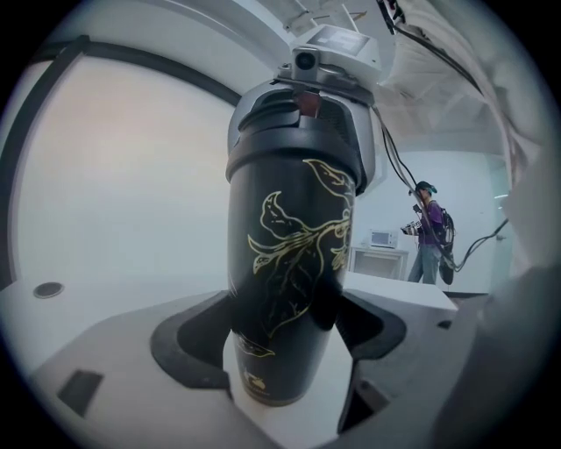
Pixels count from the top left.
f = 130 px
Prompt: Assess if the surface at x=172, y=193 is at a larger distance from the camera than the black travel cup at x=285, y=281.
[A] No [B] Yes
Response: B

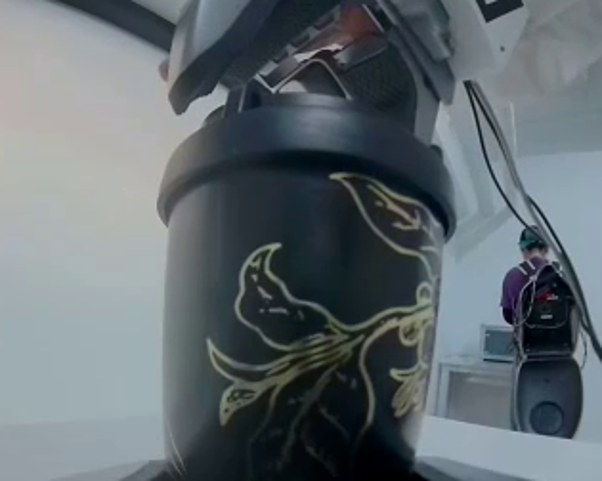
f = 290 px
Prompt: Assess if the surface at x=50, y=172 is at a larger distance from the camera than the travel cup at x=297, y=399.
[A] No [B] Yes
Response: B

